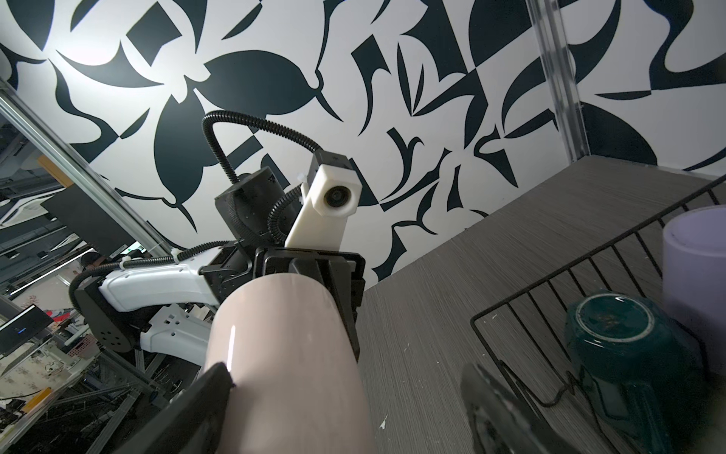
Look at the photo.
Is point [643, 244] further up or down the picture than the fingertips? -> up
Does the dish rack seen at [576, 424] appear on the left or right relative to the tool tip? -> right
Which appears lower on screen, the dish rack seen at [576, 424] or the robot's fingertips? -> the dish rack seen at [576, 424]
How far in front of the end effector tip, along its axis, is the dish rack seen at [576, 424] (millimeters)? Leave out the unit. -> 95
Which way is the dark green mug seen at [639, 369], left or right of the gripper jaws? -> right
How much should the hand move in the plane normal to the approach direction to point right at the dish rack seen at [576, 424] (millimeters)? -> 257 right / 219 down
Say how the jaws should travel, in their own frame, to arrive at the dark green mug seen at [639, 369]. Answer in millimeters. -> 229 right / 91 down / 65 forward
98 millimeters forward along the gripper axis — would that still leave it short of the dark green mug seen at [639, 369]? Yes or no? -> no
